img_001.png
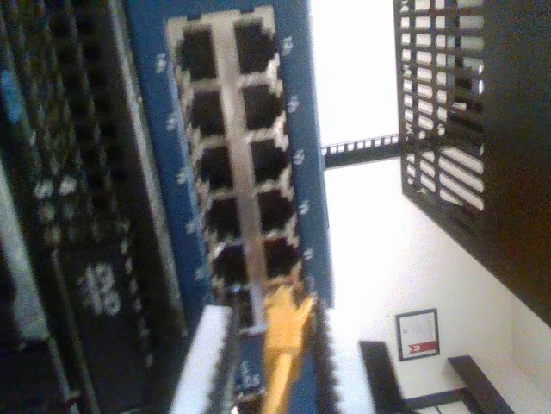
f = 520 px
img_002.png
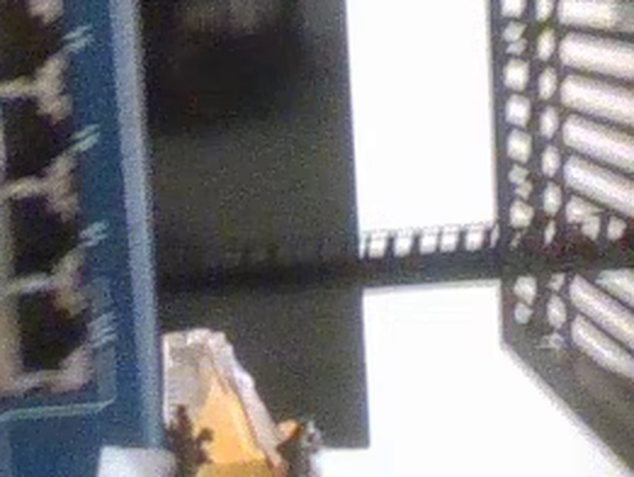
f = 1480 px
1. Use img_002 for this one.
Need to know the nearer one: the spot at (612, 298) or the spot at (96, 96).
the spot at (96, 96)
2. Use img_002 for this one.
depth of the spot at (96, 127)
20.3 cm
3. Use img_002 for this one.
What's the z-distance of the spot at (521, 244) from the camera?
60.6 cm
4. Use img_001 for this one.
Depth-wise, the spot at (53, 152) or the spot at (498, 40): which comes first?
the spot at (53, 152)
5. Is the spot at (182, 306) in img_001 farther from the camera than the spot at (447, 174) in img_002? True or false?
false
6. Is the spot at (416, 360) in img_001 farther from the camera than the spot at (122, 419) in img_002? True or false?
true
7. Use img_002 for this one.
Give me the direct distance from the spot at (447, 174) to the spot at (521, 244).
26.2 cm
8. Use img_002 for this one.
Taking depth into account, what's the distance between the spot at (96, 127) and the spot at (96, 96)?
0.4 cm
